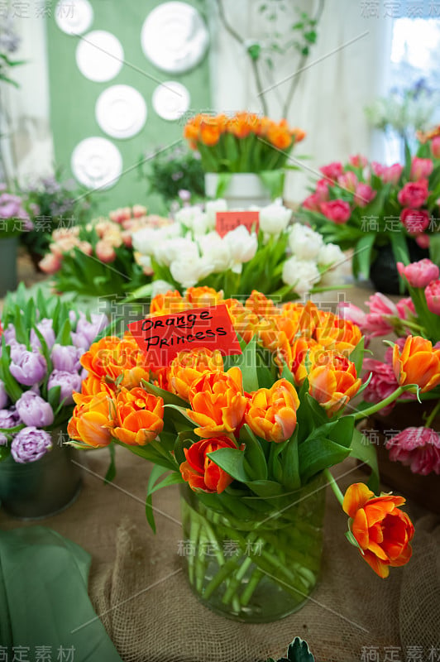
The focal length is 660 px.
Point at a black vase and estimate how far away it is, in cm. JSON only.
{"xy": [389, 267], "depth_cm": 141.5}
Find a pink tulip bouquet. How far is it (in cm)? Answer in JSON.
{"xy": [99, 252], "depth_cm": 141.3}
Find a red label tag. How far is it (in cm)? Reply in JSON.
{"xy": [185, 333], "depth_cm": 77.9}
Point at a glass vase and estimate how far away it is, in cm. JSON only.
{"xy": [253, 551], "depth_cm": 77.8}
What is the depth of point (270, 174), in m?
1.471
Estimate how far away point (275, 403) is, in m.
0.673
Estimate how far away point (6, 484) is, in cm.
97.1
